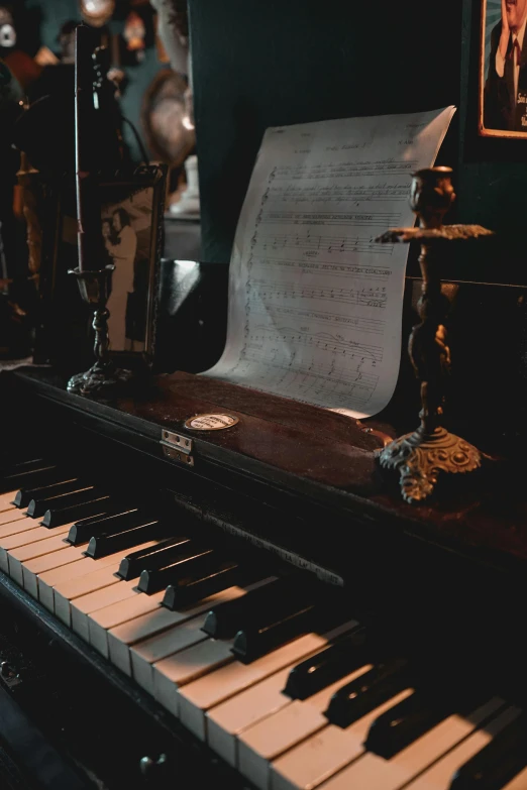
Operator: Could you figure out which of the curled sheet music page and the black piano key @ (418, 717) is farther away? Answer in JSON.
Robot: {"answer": "curled sheet music page"}
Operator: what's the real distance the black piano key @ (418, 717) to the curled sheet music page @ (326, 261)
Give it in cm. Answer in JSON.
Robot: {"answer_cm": 43.3}
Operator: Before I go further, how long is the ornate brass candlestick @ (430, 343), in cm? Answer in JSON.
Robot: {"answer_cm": 21.6}
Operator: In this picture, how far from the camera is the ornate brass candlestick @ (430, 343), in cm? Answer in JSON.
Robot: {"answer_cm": 77.2}
